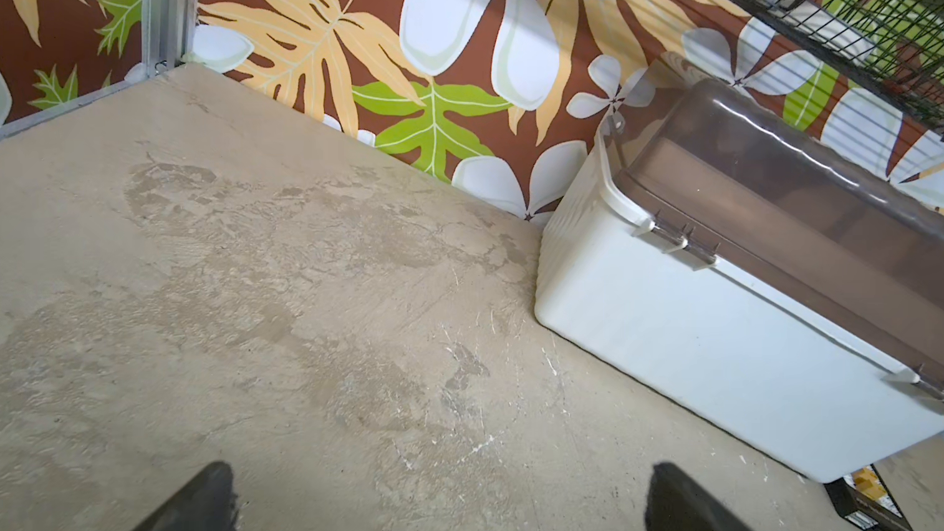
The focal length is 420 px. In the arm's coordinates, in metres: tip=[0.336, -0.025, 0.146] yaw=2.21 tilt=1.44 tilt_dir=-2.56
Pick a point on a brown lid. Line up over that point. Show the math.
Brown lid: at (808, 233)
Where the gripper would land: below the image
Offset right in the image: about 0.258 m
Offset up in the image: about 0.192 m
Image right, in the arm's axes = (cos(yaw), sin(yaw)) = (cos(2.21), sin(2.21)) = (-0.597, 0.803)
Image up, in the arm's axes = (-sin(yaw), cos(yaw)) = (-0.803, -0.597)
Move = offset right * image right + offset up * image up = 0.258 * (-0.597, 0.803) + 0.192 * (-0.803, -0.597) = (-0.308, 0.093) m
Target = tip + move = (0.336, -0.025) + (-0.308, 0.093) = (0.028, 0.068) m
Length of the move = sqrt((-0.308)^2 + 0.093^2) = 0.322 m
Lined up already (within 0.02 m)? 0.322 >= 0.02, so no
